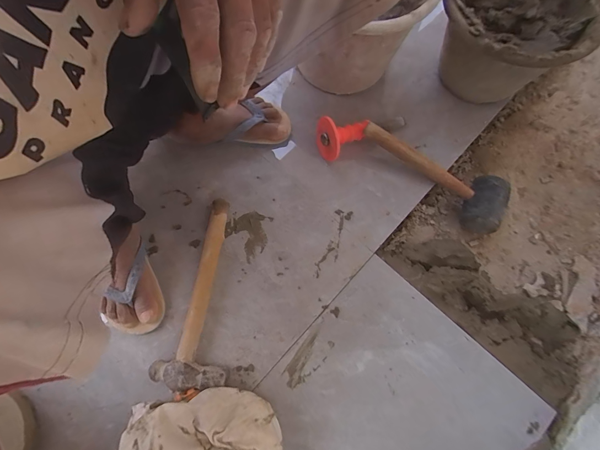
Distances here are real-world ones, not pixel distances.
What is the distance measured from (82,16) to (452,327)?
577mm

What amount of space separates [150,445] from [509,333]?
559mm

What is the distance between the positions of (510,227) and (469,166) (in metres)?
0.144

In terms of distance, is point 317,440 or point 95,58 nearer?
point 95,58

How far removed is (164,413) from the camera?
41.6cm

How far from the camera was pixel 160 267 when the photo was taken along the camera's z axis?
54.4 centimetres

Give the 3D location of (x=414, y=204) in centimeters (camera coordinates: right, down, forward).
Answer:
(20.8, -3.8, 57.3)

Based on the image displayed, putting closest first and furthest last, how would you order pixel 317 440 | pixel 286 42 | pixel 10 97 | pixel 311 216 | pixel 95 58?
pixel 10 97 → pixel 95 58 → pixel 286 42 → pixel 317 440 → pixel 311 216

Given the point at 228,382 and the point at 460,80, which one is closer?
the point at 228,382

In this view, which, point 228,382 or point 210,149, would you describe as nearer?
point 228,382

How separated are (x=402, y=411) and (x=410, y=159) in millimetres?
412

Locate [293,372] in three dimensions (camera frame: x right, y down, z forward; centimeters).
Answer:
(-1.1, 23.2, 49.5)

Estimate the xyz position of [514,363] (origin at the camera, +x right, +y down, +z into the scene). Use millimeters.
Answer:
(337, 218, 494)

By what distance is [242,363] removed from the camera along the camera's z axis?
19.66 inches

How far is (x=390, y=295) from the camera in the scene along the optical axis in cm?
52.5

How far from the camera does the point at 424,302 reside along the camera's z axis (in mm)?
524

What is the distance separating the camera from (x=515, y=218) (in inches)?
23.94

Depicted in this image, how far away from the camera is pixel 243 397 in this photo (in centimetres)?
44.9

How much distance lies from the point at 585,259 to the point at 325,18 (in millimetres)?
634

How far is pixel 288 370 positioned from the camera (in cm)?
49.6

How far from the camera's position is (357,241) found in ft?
1.823

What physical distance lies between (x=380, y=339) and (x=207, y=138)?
45.3 cm

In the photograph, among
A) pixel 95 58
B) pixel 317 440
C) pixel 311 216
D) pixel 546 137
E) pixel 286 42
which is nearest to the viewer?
pixel 95 58
